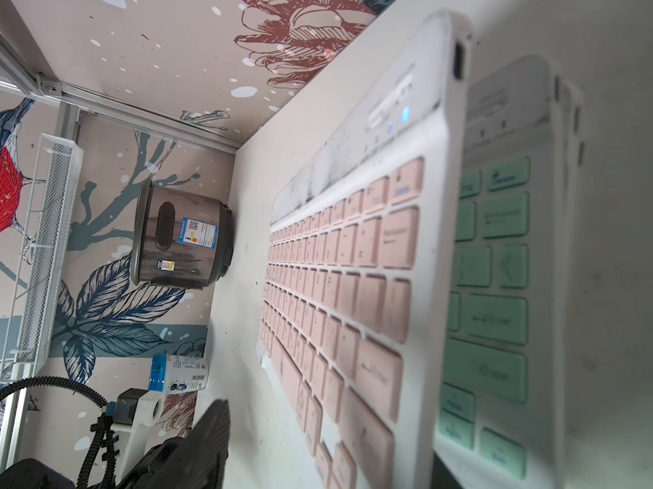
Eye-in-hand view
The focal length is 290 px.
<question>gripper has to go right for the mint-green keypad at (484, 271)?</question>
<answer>yes</answer>
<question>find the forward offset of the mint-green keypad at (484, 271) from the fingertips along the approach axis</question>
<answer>approximately 31 millimeters</answer>
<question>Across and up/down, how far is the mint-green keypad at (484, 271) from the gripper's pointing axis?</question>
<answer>right by 67 millimeters, up by 33 millimeters</answer>
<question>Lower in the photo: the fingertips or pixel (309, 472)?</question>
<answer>pixel (309, 472)</answer>
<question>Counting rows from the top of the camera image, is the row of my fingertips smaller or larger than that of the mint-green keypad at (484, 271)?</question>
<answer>larger</answer>
